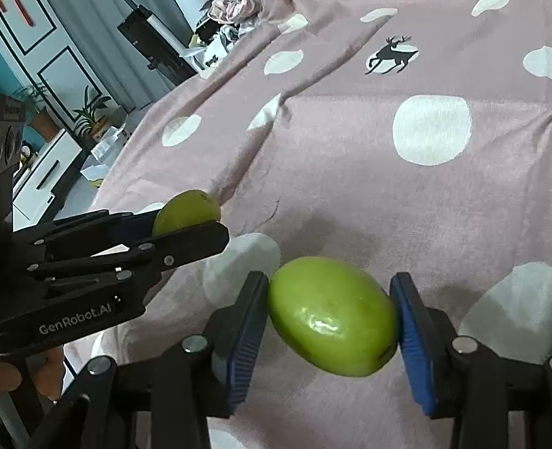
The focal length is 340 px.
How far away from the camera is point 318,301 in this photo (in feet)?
0.321

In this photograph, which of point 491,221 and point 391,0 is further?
point 391,0

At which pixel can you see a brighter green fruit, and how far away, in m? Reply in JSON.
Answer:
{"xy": [333, 316], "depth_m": 0.094}

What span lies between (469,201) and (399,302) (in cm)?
14.6

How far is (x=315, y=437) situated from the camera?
0.498 feet

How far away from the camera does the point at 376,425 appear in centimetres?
14.6

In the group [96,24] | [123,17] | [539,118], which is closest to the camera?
[539,118]

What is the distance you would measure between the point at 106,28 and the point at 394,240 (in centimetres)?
224.4

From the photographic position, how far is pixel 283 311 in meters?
0.105

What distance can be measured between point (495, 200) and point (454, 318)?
8.9 centimetres

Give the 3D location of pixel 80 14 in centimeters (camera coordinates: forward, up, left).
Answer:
(164.1, 133.1, 140.0)

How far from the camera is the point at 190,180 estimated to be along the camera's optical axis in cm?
39.3

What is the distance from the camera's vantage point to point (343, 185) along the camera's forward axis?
27.1 centimetres

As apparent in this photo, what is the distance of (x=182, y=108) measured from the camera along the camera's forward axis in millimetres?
509

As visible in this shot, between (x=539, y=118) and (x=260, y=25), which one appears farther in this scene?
(x=260, y=25)

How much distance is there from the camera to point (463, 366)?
0.066 metres

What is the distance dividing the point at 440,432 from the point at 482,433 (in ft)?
0.297

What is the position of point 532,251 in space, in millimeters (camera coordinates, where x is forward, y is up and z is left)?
(140, -17, -135)
